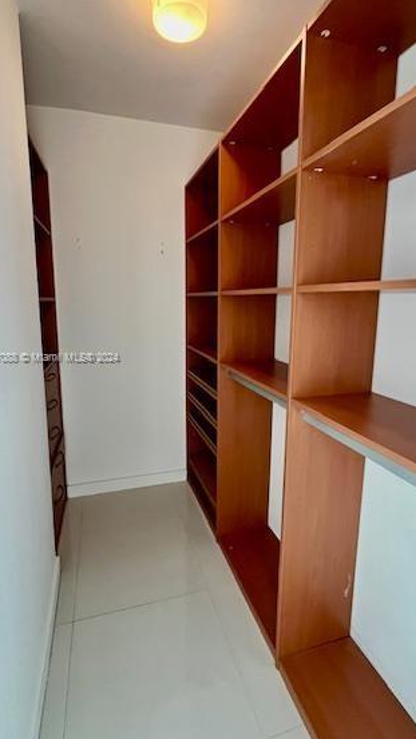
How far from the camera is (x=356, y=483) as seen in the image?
138 centimetres

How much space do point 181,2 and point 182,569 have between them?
245 centimetres

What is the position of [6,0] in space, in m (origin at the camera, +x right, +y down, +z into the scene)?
(-0.68, -1.25, 1.19)

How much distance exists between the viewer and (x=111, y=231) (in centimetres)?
238

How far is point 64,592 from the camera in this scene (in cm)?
179

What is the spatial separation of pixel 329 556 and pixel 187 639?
0.71 metres

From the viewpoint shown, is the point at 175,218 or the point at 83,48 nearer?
the point at 83,48

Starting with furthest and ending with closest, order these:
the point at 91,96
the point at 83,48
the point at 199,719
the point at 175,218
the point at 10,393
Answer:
the point at 175,218 → the point at 91,96 → the point at 83,48 → the point at 199,719 → the point at 10,393

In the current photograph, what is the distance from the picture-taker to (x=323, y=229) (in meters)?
1.15

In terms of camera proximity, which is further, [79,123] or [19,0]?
[79,123]

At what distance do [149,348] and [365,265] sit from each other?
1.70 meters

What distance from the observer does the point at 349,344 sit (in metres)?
1.25

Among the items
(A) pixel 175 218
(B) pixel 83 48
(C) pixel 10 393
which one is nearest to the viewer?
(C) pixel 10 393

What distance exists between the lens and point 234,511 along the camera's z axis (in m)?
2.16

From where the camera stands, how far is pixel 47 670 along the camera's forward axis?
55.7 inches

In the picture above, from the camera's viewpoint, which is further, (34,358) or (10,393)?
(34,358)

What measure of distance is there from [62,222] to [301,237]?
1759 millimetres

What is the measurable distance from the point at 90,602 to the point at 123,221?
2188 mm

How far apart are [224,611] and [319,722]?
21.6 inches

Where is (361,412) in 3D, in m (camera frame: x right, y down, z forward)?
(0.46, 0.13, 1.10)

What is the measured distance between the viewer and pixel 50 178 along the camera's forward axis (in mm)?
2213

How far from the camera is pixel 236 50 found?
1.60 m

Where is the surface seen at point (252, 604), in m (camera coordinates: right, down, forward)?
(0.20, 1.06, 1.68)
